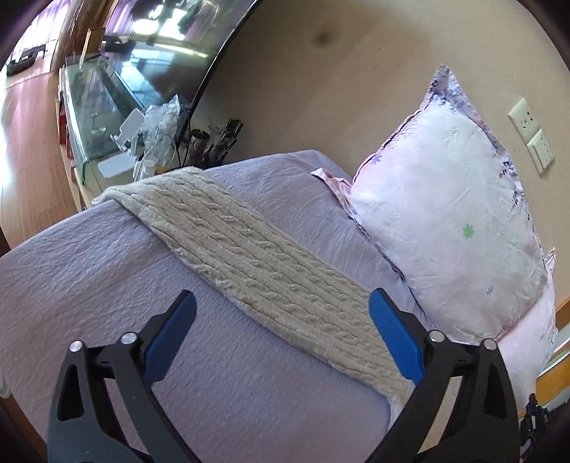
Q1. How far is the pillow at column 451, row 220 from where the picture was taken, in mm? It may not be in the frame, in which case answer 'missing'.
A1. 264mm.

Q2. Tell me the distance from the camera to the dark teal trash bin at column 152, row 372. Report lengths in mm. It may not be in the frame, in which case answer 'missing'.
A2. missing

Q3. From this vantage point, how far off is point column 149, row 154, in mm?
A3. 440mm.

